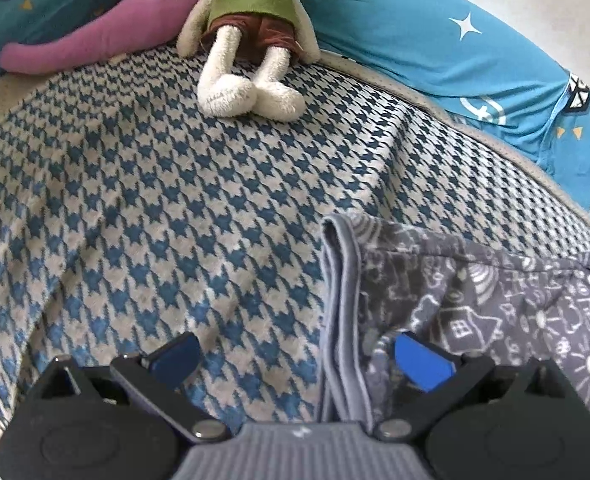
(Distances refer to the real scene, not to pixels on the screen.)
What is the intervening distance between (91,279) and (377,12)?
0.45 m

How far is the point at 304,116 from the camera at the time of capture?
302mm

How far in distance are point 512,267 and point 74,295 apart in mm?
320

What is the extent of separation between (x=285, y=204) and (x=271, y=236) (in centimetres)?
3.3

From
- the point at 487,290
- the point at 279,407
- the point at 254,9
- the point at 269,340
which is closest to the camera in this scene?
the point at 279,407

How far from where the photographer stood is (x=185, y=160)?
243mm

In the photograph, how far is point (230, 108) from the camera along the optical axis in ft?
0.85

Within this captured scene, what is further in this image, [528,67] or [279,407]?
[528,67]

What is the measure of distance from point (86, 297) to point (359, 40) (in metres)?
0.43

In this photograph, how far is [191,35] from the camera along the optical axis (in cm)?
30.7

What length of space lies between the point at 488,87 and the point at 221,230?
1.307 ft

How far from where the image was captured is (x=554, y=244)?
28.7cm

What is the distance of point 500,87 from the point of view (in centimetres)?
33.1

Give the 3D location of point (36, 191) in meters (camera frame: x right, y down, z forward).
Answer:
(-0.194, -0.040, 0.175)

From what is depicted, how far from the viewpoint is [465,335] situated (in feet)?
0.57

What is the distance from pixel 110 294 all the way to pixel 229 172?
5.22 inches

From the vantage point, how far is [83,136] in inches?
8.37

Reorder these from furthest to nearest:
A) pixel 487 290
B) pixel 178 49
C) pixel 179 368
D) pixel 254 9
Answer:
pixel 178 49 > pixel 254 9 > pixel 487 290 > pixel 179 368

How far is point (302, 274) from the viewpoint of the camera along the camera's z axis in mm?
208

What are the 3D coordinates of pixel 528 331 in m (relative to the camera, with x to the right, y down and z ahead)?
(0.176, 0.066, 0.182)

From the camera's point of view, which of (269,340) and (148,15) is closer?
(269,340)

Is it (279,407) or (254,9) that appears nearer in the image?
(279,407)

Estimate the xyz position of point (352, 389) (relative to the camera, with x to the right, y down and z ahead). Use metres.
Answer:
(0.027, 0.071, 0.136)
